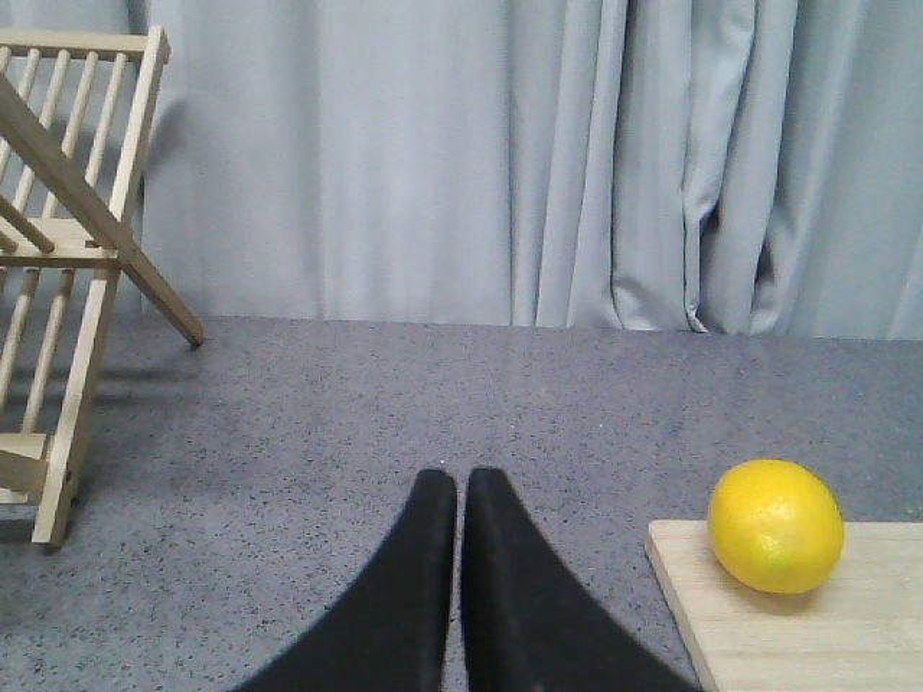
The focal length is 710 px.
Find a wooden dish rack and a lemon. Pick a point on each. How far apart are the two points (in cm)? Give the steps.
Wooden dish rack: pixel (65, 274), depth: about 47.9 cm
Lemon: pixel (775, 525), depth: about 35.2 cm
Difference in the image plane: about 43.8 cm
Depth difference = 47.9 - 35.2 = 12.7 cm
Distance = sqrt(difference in the image plane^2 + depth difference^2) = sqrt(43.8^2 + 12.7^2) = 45.6 cm
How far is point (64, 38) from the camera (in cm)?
56.3
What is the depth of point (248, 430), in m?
0.534
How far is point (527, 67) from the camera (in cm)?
65.4
